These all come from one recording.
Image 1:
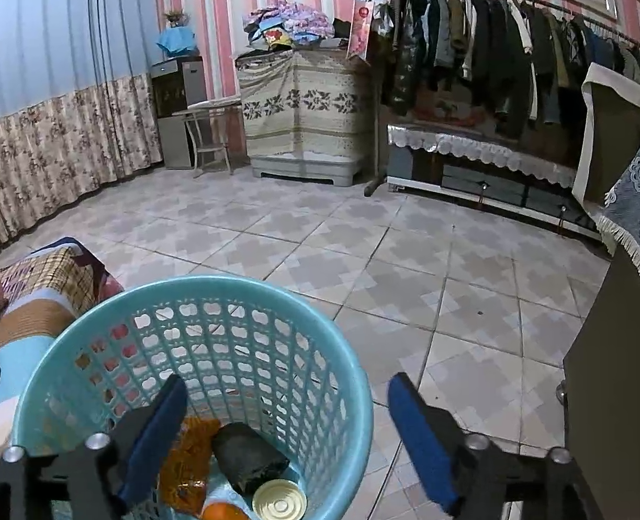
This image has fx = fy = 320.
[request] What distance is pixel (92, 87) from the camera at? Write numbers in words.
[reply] one hundred eighty-nine centimetres
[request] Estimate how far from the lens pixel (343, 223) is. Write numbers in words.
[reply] one hundred fifty-three centimetres
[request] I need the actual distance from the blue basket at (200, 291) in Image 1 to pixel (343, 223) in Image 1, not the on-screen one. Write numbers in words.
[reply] one hundred twenty-nine centimetres
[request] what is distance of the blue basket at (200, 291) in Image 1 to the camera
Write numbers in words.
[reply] twenty-seven centimetres
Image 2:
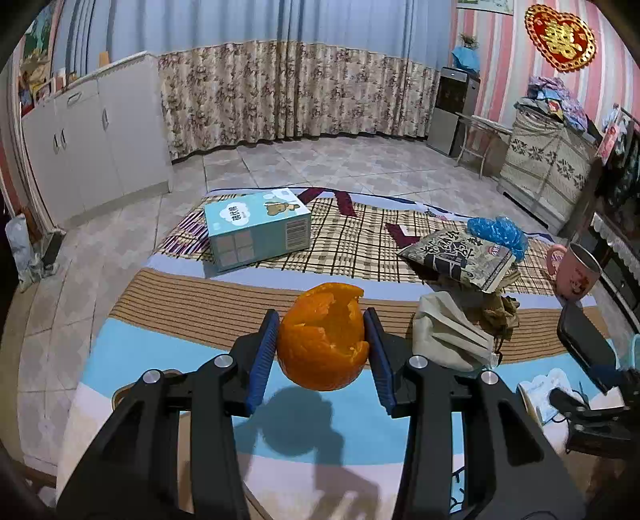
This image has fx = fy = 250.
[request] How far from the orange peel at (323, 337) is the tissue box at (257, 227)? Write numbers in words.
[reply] seventeen centimetres
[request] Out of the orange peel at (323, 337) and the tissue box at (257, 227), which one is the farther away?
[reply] the tissue box
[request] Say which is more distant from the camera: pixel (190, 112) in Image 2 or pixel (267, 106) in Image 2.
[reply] pixel (267, 106) in Image 2
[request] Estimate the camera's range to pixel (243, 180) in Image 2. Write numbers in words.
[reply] one hundred forty-six centimetres
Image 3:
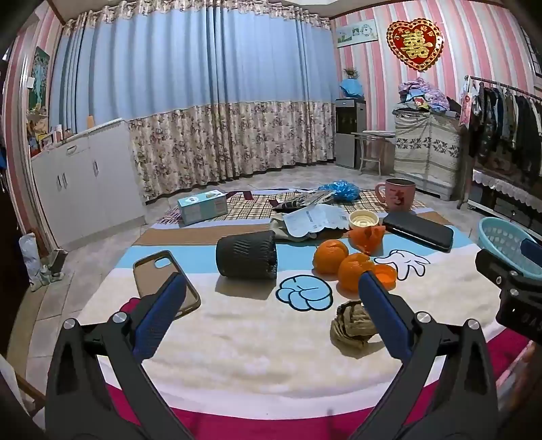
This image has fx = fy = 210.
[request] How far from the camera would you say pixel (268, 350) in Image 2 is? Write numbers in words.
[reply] nine centimetres
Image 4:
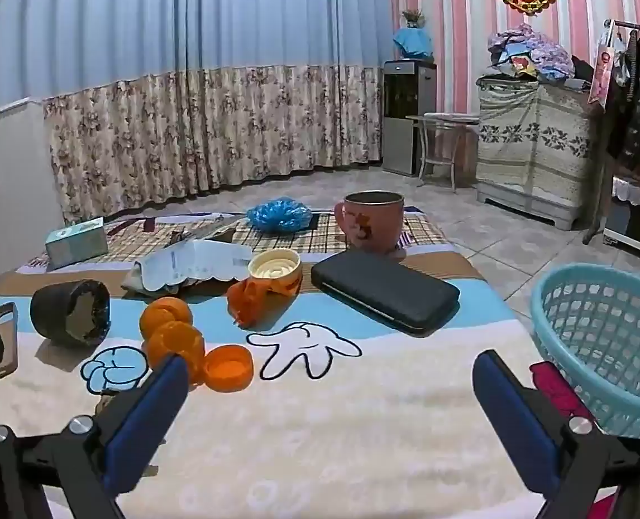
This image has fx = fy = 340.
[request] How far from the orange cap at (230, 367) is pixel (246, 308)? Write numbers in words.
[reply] seven centimetres
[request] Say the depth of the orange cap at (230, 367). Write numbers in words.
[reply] twenty-five centimetres
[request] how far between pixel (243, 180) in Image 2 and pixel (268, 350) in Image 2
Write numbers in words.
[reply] one hundred fifty-three centimetres
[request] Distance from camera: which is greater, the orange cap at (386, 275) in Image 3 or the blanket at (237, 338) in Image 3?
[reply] the orange cap
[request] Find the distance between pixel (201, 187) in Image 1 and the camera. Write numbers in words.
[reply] two hundred nine centimetres
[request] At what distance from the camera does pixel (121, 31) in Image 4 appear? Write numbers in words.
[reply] one hundred sixty-three centimetres
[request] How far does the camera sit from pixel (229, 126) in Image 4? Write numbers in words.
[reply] two hundred thirty-nine centimetres
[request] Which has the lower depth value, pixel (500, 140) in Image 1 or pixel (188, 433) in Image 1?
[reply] pixel (188, 433) in Image 1
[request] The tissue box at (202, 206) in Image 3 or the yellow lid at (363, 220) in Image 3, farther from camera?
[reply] the tissue box
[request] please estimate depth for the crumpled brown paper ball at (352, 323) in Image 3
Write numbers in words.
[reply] sixteen centimetres
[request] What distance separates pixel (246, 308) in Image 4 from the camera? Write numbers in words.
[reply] thirty-two centimetres
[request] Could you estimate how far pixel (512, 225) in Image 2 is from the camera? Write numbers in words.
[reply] twenty-nine centimetres
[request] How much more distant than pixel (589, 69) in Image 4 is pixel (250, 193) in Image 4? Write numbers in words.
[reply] one hundred eight centimetres
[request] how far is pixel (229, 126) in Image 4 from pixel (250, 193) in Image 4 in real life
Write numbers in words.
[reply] fifty-four centimetres
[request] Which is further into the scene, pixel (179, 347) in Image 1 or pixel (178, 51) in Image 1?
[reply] pixel (178, 51) in Image 1
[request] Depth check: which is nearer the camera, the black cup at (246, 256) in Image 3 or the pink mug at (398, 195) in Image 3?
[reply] the black cup
